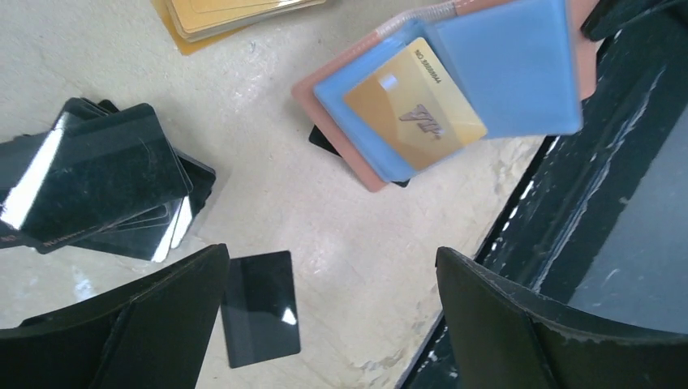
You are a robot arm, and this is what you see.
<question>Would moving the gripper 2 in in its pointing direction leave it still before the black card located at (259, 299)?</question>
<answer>No.</answer>
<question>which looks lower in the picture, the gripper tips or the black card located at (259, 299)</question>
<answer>The black card located at (259, 299).</answer>
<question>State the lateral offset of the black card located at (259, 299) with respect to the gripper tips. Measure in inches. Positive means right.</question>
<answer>-2.3</answer>
